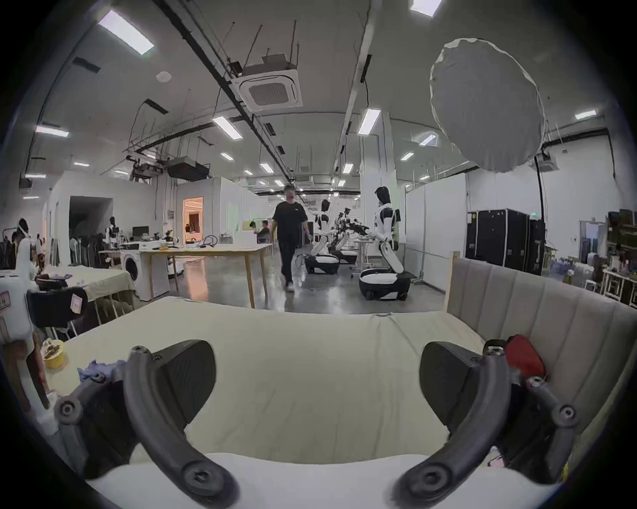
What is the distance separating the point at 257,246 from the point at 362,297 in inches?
62.38

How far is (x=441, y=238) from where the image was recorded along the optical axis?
2.570m

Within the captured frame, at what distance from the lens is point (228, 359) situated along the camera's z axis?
0.603m

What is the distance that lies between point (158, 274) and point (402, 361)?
3.112 metres

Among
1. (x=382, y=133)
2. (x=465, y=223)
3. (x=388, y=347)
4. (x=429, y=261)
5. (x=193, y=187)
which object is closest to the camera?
(x=388, y=347)

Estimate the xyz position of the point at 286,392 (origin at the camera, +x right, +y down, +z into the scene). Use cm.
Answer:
(-9.9, 41.8, 47.1)

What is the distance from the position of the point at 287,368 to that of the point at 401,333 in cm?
55.6

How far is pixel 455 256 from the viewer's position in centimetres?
94.3

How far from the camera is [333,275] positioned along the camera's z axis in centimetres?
387.7

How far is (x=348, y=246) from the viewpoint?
5144 mm

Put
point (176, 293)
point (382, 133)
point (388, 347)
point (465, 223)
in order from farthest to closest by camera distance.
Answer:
point (382, 133) > point (176, 293) > point (465, 223) > point (388, 347)

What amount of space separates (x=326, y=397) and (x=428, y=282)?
10.138 ft

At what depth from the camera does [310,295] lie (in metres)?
2.768

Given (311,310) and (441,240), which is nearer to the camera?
(311,310)

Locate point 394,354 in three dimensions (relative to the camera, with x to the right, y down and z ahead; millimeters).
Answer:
(303, 398, 646)

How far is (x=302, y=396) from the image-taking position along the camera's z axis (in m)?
0.456

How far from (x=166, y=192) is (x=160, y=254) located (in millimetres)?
6328

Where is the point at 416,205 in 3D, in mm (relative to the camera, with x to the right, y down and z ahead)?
(1897, -950, 3263)

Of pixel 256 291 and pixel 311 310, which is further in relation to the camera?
pixel 256 291

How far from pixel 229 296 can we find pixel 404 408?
109.27 inches

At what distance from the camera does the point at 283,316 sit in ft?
3.360

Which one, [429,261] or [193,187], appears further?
[193,187]

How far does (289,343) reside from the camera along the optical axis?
75.0 centimetres
